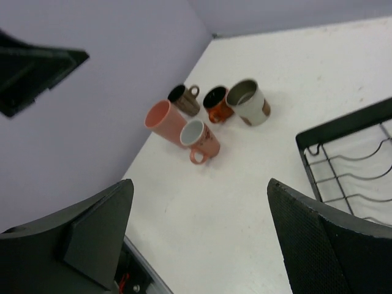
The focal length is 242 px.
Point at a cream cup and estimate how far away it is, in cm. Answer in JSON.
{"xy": [248, 102], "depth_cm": 48.9}
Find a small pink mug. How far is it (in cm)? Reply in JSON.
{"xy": [202, 139], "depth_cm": 53.0}
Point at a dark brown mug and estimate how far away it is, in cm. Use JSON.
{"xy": [183, 99], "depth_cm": 65.6}
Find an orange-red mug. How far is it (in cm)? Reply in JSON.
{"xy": [217, 104], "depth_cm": 58.0}
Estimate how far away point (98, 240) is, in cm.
9.9
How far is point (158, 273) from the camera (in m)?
0.519
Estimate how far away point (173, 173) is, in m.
0.650
